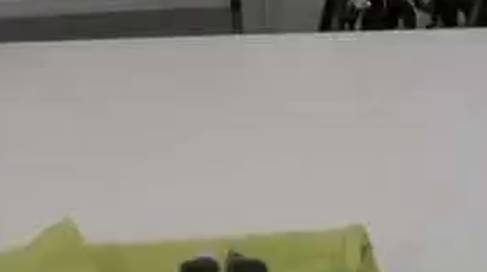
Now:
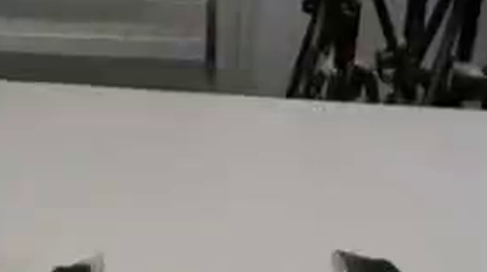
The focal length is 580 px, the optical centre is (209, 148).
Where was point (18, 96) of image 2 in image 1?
[35, 59]
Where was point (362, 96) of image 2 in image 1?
[399, 27]
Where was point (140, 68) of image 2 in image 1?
[164, 22]
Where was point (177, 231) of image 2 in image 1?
[210, 186]
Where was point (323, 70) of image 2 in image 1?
[356, 4]
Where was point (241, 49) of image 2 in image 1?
out of view
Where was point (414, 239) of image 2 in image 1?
[476, 176]
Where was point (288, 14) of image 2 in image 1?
out of view
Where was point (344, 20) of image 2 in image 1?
out of view
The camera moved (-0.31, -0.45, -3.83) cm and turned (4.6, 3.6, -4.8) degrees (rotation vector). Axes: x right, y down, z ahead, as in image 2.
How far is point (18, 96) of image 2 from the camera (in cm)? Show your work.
In image 1: (35, 59)
Lens distortion: small
Corrected for the turn = (35, 59) rotated by (-4.6, -3.6, 4.8) degrees = (3, 89)
Disparity in x = 3 - 18 = -15 px
Pixels from centre = 3 - 209 = -206 px
Depth = (focal length * move right - pixels from centre * move ahead) / disparity = (580 * (-0.31) - (-206) * (-3.83)) / (-15) = (-179.8 - 788.98) / (-15) = -968.78 / (-15) = 64.6 cm
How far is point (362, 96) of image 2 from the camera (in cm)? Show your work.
In image 1: (399, 27)
Lens distortion: small
Corrected for the turn = (399, 27) rotated by (-4.6, -3.6, 4.8) degrees = (365, 91)
Disparity in y = 91 - 96 = -5 px, too small to triangulate
Depth ≈ 120.9 cm
